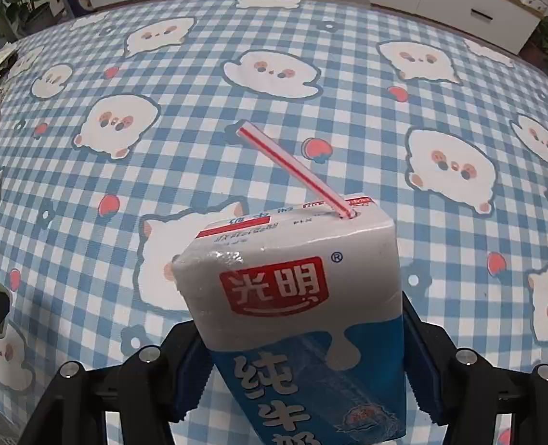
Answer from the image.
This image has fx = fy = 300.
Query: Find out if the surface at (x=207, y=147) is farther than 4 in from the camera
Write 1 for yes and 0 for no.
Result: 1
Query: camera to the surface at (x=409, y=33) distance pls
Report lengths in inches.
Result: Close to 12.2 in.
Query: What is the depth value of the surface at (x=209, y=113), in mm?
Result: Somewhere near 263 mm.
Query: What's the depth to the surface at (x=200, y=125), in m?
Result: About 0.259 m from the camera.
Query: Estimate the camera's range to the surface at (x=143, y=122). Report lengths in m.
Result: Roughly 0.264 m.
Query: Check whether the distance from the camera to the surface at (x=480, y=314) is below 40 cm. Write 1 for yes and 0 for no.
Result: 1
